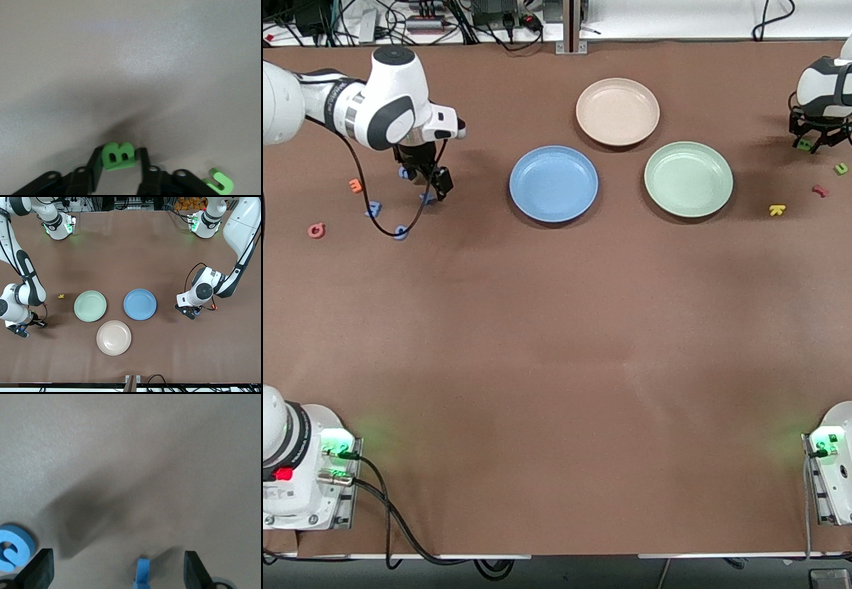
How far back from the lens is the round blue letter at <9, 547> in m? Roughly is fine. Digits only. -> 0.15
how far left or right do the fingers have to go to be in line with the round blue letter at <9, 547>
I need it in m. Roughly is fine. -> left: 0.07
